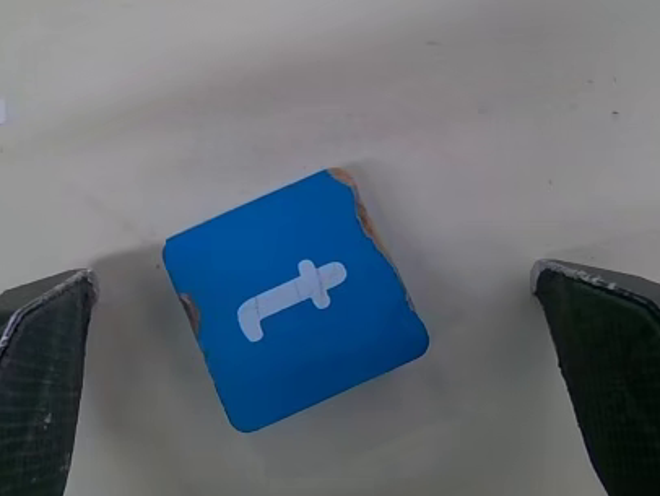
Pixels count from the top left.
Question: Depth reading at the point at (483, 132), in millimetres? Answer in JSON.
Answer: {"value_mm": 114}

Question: How far is the point at (38, 143) from where the picture was taken, in millimetres? Answer in JSON.
Answer: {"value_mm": 107}

Question: How far into the scene is the point at (17, 101), counting from the camera, in millimetres? Answer in JSON.
Answer: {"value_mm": 108}

Question: From the camera, how far is the point at (525, 249), in millimetres? Answer in JSON.
Answer: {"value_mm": 110}

